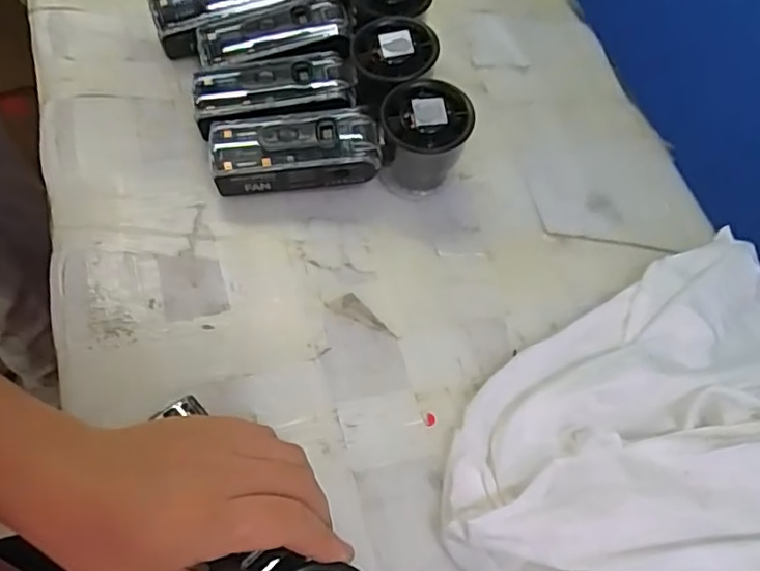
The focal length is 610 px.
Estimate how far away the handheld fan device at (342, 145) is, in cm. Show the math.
Endpoints: (213, 181), (475, 125)
Real size ≈ 17.7 cm
Apparent size = √((475 - 213)² + (181 - 125)²) = 268 px
Distance from the camera = focal length · real size / apparent size = 610 · 17.7 / 268 = 40.3 cm
